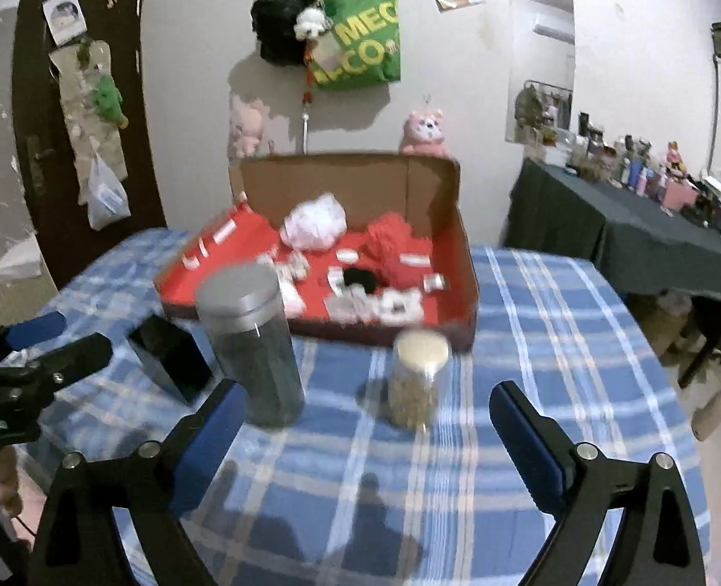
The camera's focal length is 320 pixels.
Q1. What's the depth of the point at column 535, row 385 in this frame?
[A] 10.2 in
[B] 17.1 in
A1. A

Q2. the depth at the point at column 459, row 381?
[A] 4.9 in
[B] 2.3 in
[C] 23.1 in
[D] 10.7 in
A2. D

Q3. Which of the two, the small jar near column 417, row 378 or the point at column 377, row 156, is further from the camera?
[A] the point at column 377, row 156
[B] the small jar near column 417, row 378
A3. A

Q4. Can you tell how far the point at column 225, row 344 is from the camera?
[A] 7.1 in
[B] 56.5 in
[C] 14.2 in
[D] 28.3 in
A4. A

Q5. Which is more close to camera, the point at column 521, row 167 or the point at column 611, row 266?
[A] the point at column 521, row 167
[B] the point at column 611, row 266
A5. B

